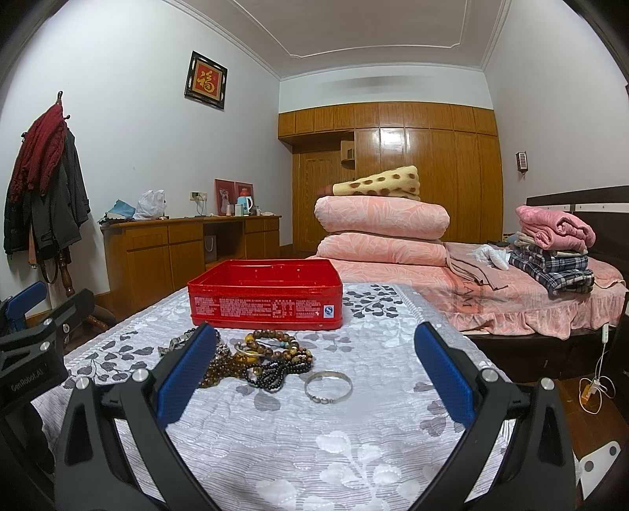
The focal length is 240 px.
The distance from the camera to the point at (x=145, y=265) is 4.5 feet.
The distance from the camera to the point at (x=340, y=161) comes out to 12.6 feet.
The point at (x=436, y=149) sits 9.6 feet from the camera.
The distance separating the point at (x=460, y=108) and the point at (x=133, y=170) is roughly 13.7 feet.
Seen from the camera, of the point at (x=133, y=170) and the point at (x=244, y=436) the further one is the point at (x=133, y=170).
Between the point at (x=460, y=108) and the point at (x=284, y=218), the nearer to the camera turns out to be the point at (x=460, y=108).
